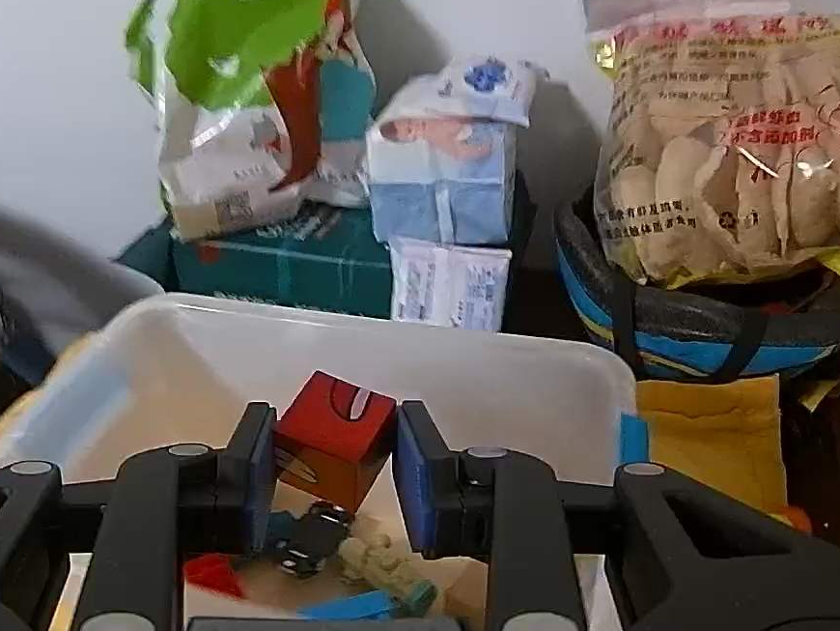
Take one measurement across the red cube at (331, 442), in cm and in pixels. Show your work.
Actual size ≈ 2.3 cm
Endpoints: (309, 492), (356, 387)
Size in pixels = √((356 − 309)² + (492 − 387)²) = 115 px
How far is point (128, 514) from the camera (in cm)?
7.9
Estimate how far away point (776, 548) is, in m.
0.067
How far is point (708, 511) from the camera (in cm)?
7.7
